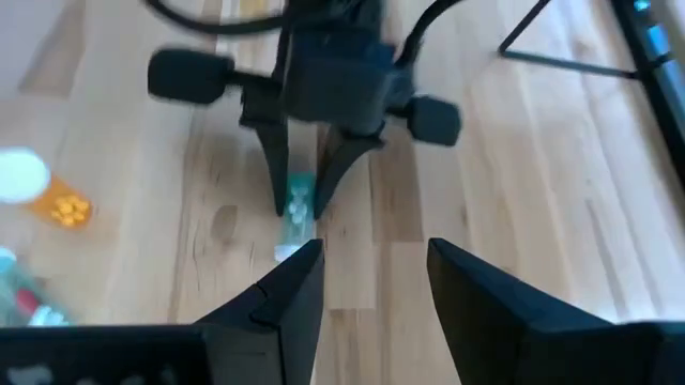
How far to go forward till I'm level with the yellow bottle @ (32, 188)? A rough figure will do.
Roughly 0.06 metres ahead of the tips.
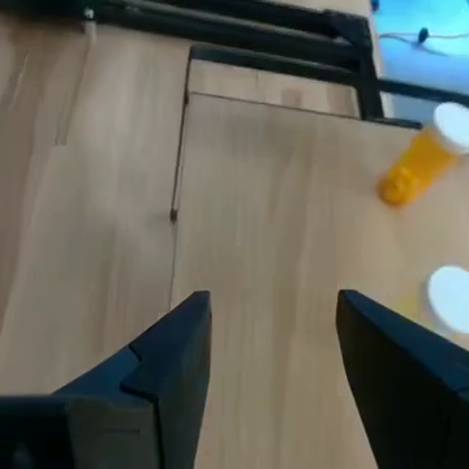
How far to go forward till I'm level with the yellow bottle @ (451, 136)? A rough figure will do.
Roughly 0.11 metres ahead of the tips.
